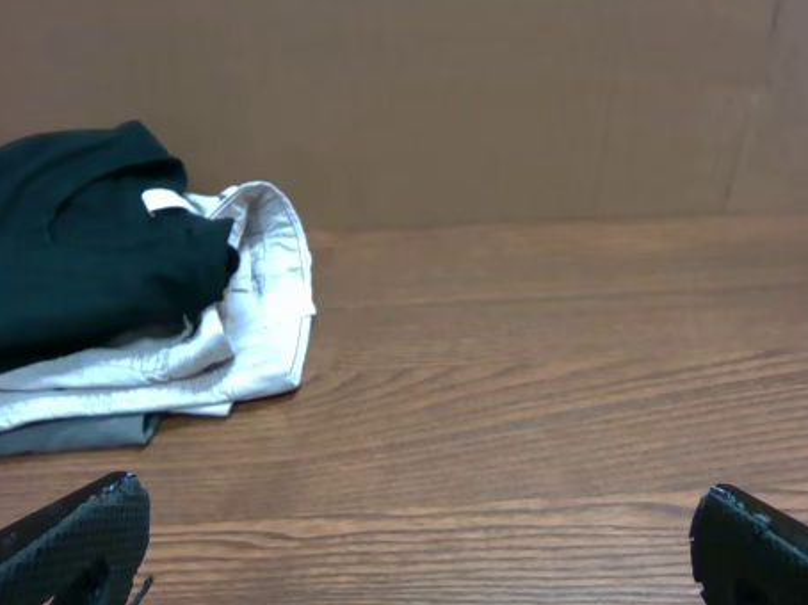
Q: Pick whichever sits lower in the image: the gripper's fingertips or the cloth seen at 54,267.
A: the gripper's fingertips
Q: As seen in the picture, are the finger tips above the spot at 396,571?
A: yes
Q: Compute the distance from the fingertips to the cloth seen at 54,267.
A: about 34 centimetres
